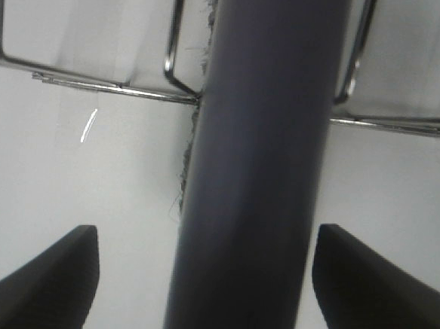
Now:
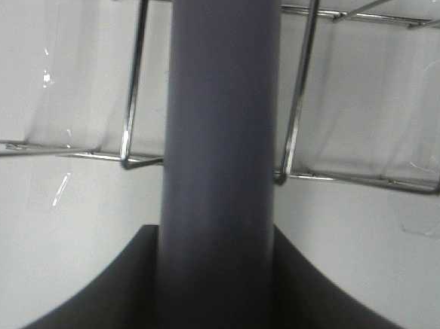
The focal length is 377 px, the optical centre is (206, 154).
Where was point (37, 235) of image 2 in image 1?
[64, 171]
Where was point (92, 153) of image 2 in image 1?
[120, 86]
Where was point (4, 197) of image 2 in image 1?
[31, 131]
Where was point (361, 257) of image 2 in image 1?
[397, 210]
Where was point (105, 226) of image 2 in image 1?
[132, 165]
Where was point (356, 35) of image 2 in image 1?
out of view
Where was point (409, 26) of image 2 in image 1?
out of view
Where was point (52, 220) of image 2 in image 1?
[79, 157]
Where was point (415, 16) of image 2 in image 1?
out of view
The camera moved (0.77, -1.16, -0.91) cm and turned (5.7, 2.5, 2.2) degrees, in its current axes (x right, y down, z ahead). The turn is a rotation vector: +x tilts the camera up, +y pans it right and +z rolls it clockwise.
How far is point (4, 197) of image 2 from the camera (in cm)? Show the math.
Same point in image 1: (31, 131)
Lens distortion: small
Corrected for the turn = (31, 131) rotated by (-5.7, -2.5, -2.2) degrees = (11, 176)
Disparity in y = 176 − 197 = -21 px
Pixels from centre = 176 − 154 = 22 px
Depth = (focal length × move down − pixels from centre × move ahead) ÷ disparity = (377 × (-1.16) − 22 × (-0.91)) ÷ (-21) = (-437.32 − (-20.02)) ÷ (-21) = -417.3 ÷ (-21) = 19.9 cm
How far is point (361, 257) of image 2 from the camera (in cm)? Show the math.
Same point in image 1: (397, 210)
Lens distortion: small
Corrected for the turn = (397, 210) rotated by (-5.7, -2.5, -2.2) degrees = (383, 240)
Disparity in x = 383 − 361 = 22 px
Pixels from centre = 383 − 206 = 177 px
Depth = (focal length × move right − pixels from centre × move ahead) ÷ disparity = (377 × 0.77 − 177 × (-0.91)) ÷ 22 = (290.29 − (-161.07)) ÷ 22 = 451.36 ÷ 22 = 20.5 cm
